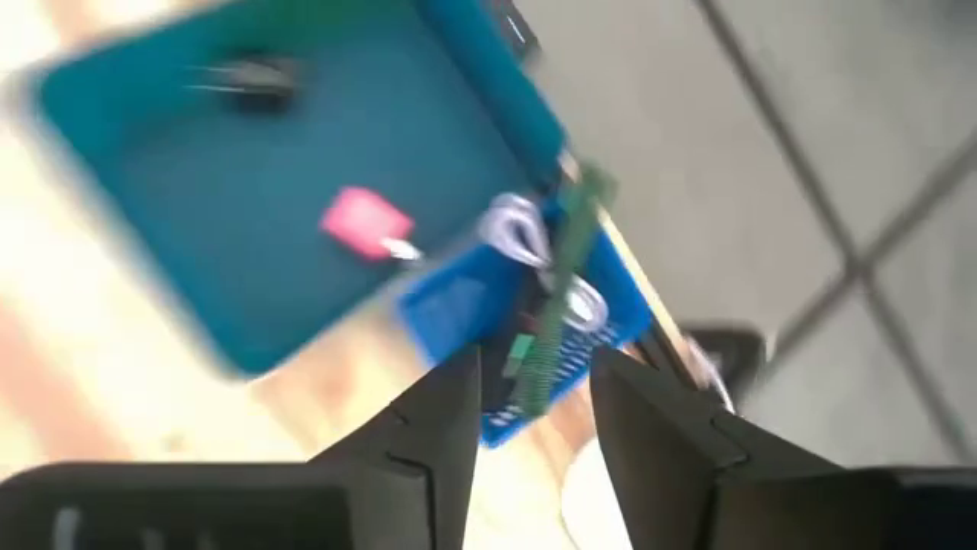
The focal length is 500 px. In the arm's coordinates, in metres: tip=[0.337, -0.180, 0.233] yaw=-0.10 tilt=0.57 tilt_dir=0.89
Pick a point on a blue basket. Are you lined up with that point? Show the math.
Blue basket: pixel (455, 306)
Spot straight below the gripper: (386, 339)
Offset right in the image: about 0.046 m
Offset up in the image: about 0.024 m
Image right, in the arm's axes = (cos(yaw), sin(yaw)) = (cos(-0.10), sin(-0.10)) = (0.995, -0.100)
Image up, in the arm's axes = (-sin(yaw), cos(yaw)) = (0.100, 0.995)
Move = offset right * image right + offset up * image up = 0.046 * (0.995, -0.100) + 0.024 * (0.100, 0.995) = (0.048, 0.019) m
Goal = tip + move = (0.337, -0.180) + (0.048, 0.019) = (0.385, -0.161) m
Length of the move = sqrt(0.048^2 + 0.019^2) = 0.052 m
Lined up (within 0.02 m)? 0.052 >= 0.02, so no
